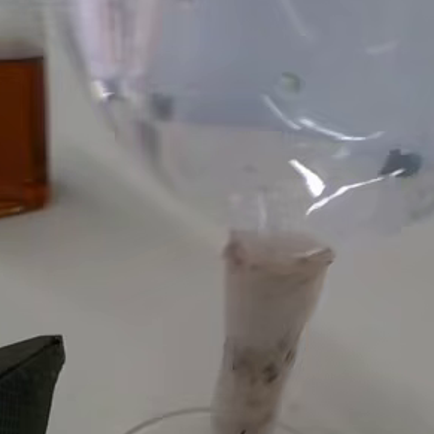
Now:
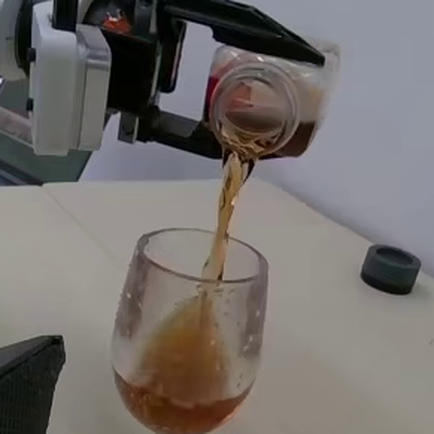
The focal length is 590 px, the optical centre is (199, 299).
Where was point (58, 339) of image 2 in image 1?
on the gripper
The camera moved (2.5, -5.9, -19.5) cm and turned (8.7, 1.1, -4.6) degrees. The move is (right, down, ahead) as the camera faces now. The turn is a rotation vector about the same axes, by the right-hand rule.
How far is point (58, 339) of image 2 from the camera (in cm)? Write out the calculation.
Same point in image 1: it moves with the camera, so can't triangulate
Estimated depth ≈ 10.1 cm
